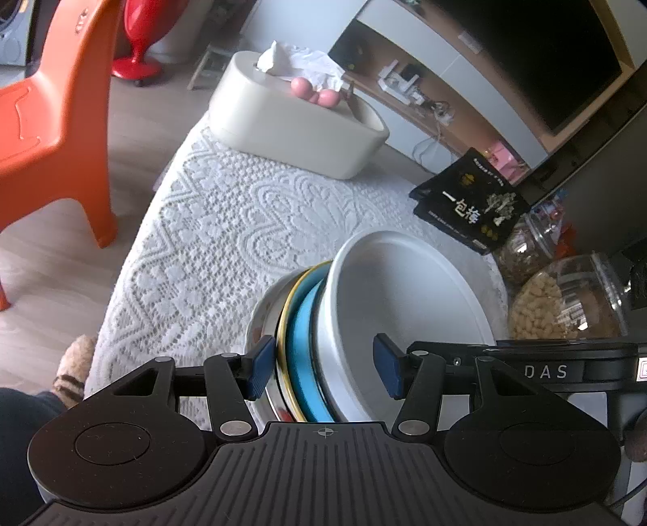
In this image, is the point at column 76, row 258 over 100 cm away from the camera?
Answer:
no
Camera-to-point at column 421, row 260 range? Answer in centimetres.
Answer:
20.2 cm
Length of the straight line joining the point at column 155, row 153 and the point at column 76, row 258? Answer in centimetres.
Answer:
43.5 cm
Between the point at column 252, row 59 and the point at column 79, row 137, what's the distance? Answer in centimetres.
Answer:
31.0 cm
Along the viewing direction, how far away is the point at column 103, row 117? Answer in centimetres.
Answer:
35.6 cm
